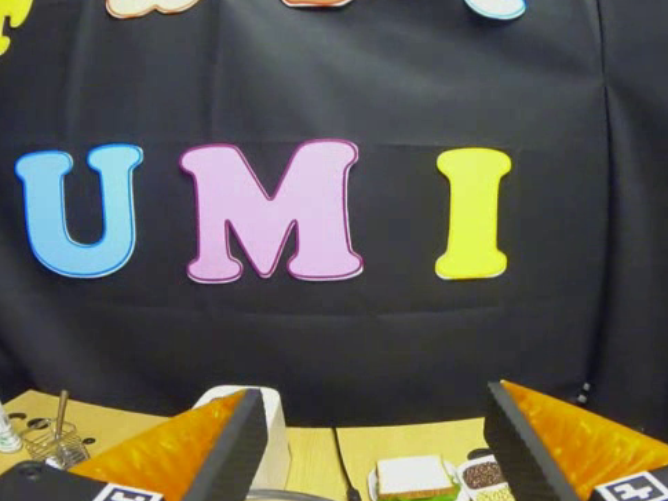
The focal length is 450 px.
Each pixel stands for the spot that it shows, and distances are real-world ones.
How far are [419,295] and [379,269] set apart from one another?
0.112 meters

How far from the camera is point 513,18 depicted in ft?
2.974

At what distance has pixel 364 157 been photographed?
0.925 metres

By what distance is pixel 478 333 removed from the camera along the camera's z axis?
98.4 centimetres

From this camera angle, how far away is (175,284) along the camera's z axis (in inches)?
37.43

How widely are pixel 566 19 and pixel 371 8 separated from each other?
538 mm

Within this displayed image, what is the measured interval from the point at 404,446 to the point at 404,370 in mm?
273

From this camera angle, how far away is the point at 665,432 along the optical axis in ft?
2.462

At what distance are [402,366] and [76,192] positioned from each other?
87.2cm

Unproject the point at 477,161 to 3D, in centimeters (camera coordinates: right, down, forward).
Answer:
(31.9, -22.0, 93.6)

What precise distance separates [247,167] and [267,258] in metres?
0.223

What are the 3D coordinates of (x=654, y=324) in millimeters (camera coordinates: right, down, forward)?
(738, 224, 836)

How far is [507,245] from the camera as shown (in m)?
0.962

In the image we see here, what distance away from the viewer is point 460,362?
0.991m

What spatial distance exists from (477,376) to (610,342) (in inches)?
14.46

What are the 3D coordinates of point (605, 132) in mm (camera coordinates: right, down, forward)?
(695, -325, 951)

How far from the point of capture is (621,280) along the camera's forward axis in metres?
0.937

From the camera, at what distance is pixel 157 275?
37.26 inches
